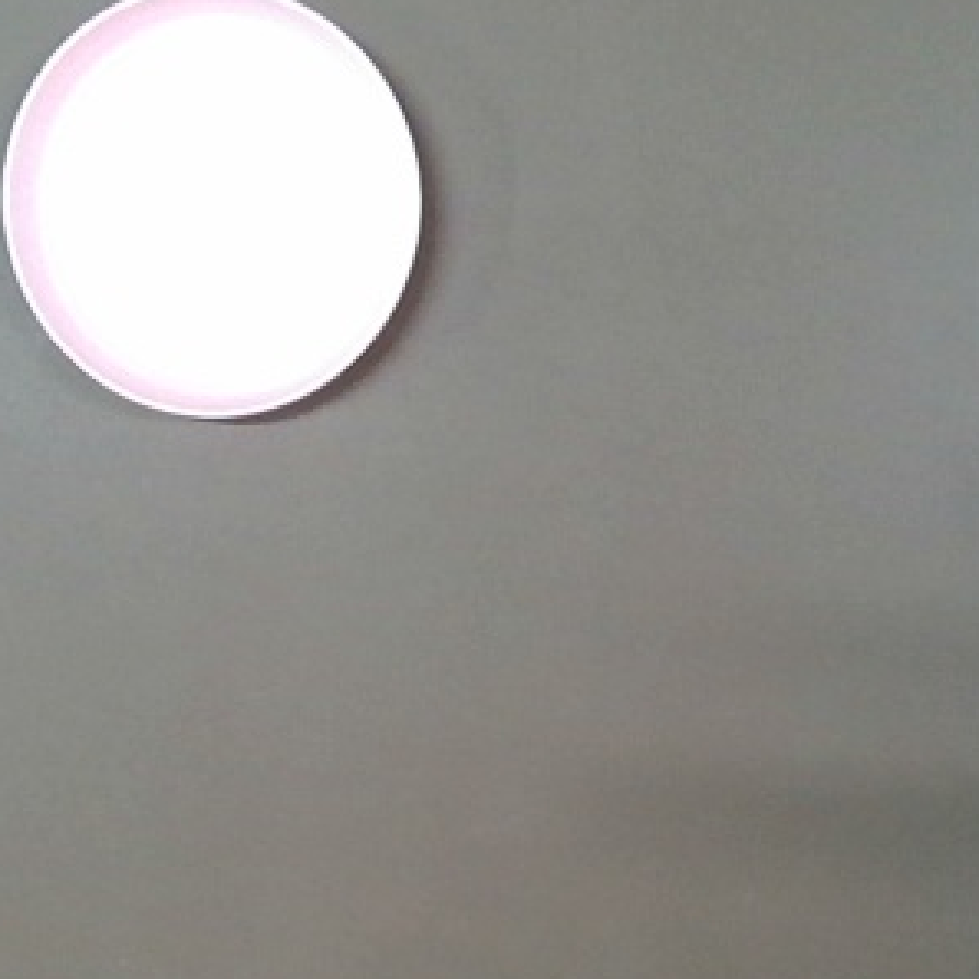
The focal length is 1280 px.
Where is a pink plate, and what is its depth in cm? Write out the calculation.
Location: (215, 189)
Endpoints: (4, 201), (420, 201)
Apparent size = 420 - 4 = 416 px
Real size ≈ 19.8 cm
Distance = focal length · real size / apparent size = 1280 · 19.8 / 416 = 60.9 cm
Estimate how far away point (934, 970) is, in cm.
65.8
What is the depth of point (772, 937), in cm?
66.0
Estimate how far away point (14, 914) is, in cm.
67.7
